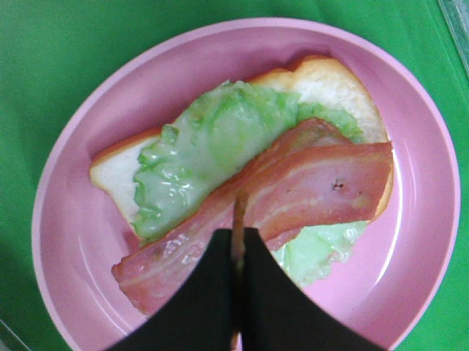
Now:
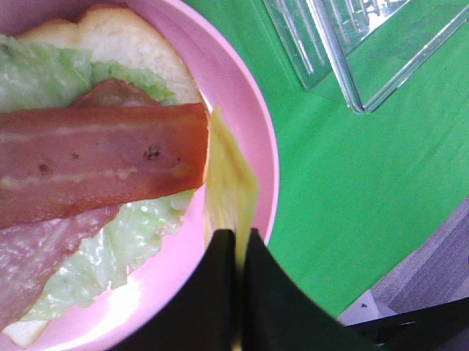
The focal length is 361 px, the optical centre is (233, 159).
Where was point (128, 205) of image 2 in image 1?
[308, 227]
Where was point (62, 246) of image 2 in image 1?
hidden
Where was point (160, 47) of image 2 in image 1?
[356, 91]
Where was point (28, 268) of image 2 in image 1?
hidden
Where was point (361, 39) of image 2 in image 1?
out of view
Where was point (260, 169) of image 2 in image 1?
[436, 212]
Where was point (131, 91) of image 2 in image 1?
[328, 128]
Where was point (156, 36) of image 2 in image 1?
[354, 81]
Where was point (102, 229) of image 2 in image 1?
[284, 245]
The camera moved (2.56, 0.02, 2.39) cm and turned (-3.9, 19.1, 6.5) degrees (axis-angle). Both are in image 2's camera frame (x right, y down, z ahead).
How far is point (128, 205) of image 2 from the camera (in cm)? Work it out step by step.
Match in image 1: (308, 227)
Lens distortion: small
With the camera's turn undone = (308, 227) rotated by (3.9, -19.1, -6.5) degrees = (192, 199)
Disparity in x = 192 − 128 = 64 px
Pixels from centre = 192 − 233 = -41 px
Depth = (focal length × move right − pixels from centre × move ahead) ÷ disparity = (361 × 2.56 − (-41) × 2.39) ÷ 64 = (924.16 − (-97.99)) ÷ 64 = 1022.15 ÷ 64 = 16.0 cm
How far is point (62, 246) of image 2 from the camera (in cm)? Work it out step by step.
Match in image 1: hidden, so can't triangulate
Depth ≈ 15.1 cm
